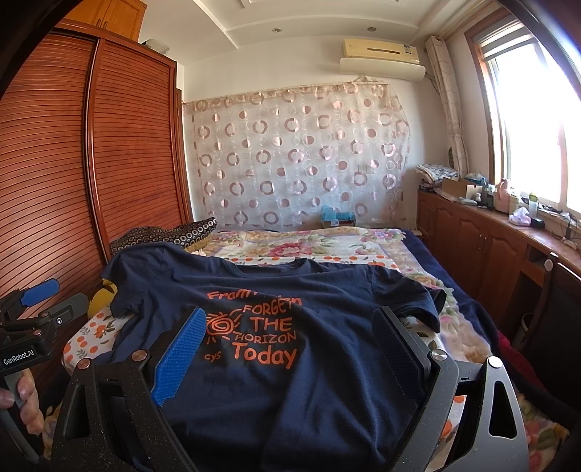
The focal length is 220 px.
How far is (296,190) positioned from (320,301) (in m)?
1.93

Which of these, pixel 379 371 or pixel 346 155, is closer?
pixel 379 371

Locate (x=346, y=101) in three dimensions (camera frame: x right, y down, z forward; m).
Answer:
(0.563, -1.448, 1.823)

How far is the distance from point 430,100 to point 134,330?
2767mm

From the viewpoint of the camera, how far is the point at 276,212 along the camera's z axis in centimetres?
231.6

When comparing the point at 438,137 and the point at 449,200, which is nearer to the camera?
the point at 449,200

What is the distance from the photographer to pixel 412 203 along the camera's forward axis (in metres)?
2.04

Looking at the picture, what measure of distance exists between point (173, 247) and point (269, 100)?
203.7 centimetres

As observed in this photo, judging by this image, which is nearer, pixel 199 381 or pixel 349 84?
pixel 199 381

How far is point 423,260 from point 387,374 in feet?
3.23

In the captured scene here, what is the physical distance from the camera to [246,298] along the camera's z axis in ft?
1.38

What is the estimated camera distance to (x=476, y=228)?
1.15 m

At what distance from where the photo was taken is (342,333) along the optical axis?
0.32 meters

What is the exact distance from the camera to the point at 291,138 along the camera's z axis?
2.04 m

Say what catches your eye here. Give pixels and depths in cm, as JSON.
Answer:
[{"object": "bed", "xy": [326, 247], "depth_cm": 131.3}]

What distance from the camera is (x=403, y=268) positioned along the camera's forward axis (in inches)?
38.75

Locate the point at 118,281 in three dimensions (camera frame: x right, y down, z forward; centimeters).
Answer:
(-42.3, 7.5, 45.4)

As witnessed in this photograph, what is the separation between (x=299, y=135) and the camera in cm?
201.8
